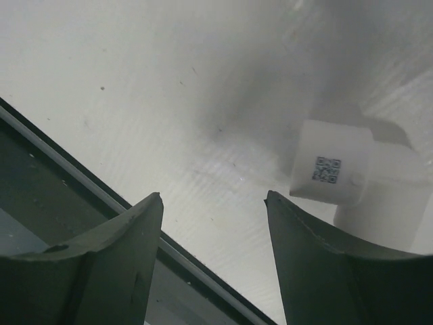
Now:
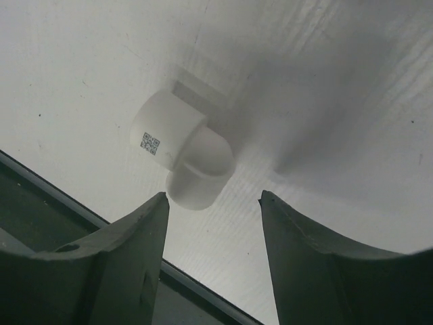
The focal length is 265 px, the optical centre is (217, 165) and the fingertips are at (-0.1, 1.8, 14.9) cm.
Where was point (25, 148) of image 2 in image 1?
[60, 120]
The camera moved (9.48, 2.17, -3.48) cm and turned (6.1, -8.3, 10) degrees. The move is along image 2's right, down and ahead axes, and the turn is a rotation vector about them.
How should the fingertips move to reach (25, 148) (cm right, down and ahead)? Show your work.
Match in image 1: (60, 120)
Lens distortion: small
With the camera's turn undone = (60, 120) rotated by (-6.1, 8.3, -10) degrees = (106, 173)
Disparity in x = 106 - 25 = 81 px
Pixels from centre = 106 - 217 = -111 px
Depth = (focal length × move right - pixels from centre × move ahead) / disparity = (265 × 9.48 - (-111) × (-3.48)) / 81 = (2512.2 - 386.28) / 81 = 2125.92 / 81 = 26.2 cm
Right of the camera ≈ -19.2 cm
Down from the camera ≈ -1.7 cm
From the fingertips = (right, down, depth) - fingertips = (-19.2, -1.7, 26.2) - (-0.1, 1.8, 14.9) = (-19.1, -3.5, 11.3) cm
Between the fingers? no
